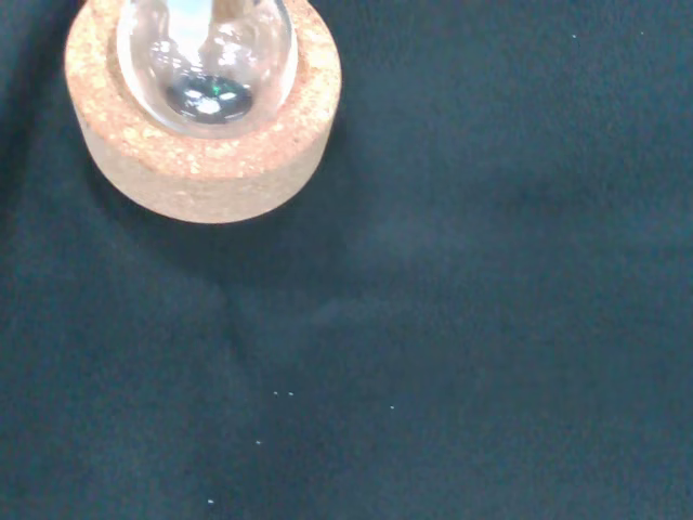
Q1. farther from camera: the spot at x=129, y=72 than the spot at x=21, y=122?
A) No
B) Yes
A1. A

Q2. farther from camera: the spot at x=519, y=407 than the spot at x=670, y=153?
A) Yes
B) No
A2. B

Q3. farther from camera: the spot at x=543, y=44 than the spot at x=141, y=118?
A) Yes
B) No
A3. A

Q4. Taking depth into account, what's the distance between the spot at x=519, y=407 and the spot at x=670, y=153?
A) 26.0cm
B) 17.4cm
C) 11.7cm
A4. C

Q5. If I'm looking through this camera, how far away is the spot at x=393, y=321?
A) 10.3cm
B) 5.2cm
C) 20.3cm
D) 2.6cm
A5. C

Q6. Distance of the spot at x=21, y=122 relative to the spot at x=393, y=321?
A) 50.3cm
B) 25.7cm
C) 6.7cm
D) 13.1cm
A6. D

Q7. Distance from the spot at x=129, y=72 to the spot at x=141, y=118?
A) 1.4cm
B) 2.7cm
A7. A

